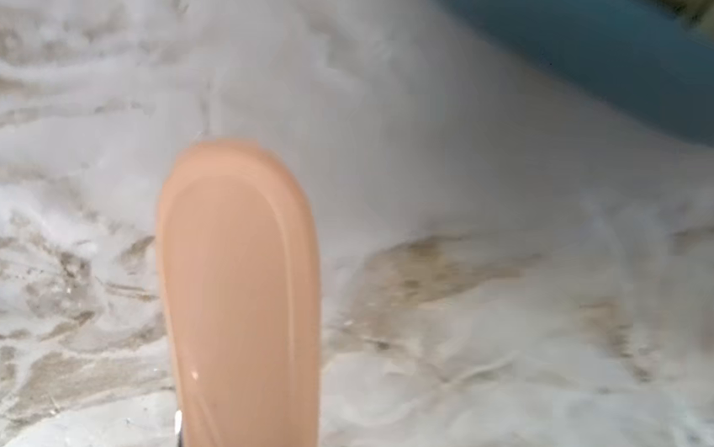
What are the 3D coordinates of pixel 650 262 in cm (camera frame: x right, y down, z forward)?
(9.0, 1.3, 20.2)

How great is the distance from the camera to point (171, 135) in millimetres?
178

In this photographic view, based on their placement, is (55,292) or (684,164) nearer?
(55,292)

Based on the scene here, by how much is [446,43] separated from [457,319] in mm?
82

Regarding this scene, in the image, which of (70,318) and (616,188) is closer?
(70,318)

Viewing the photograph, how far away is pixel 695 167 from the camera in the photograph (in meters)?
0.20

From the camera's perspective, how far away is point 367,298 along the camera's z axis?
0.617 ft

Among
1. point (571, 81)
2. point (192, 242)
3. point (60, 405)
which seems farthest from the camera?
point (571, 81)

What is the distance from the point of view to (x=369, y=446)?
0.19 meters

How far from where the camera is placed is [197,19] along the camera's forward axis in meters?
0.18

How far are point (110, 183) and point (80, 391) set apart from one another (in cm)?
6.5

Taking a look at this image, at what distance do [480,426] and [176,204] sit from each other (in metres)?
0.15

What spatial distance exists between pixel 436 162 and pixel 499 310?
4.9cm

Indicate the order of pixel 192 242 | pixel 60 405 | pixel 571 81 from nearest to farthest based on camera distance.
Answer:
pixel 192 242 → pixel 60 405 → pixel 571 81

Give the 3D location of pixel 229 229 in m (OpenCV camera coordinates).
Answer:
(-0.018, 0.001, 0.079)

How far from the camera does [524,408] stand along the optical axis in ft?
0.64

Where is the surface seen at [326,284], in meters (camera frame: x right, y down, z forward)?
(-0.011, 0.019, 0.186)

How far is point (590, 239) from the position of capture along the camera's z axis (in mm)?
199

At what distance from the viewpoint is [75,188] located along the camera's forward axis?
173 mm

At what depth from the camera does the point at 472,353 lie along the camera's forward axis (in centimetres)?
19.3

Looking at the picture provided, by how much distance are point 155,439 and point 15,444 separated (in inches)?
1.90

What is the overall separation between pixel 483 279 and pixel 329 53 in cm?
8.3

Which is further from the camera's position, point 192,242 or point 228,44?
point 228,44
